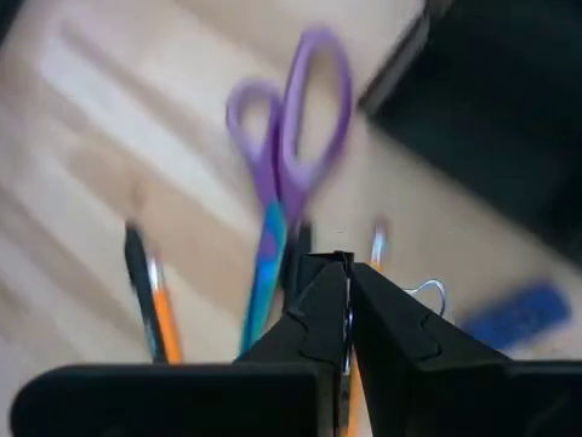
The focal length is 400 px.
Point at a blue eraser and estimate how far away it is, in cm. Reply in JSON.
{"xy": [535, 310], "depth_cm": 17.9}
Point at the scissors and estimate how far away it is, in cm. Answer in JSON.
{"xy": [287, 177], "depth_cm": 21.5}
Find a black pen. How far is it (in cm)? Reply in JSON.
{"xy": [137, 261], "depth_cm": 24.9}
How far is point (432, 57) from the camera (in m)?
0.198
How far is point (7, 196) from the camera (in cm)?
29.9
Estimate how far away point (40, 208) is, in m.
0.286
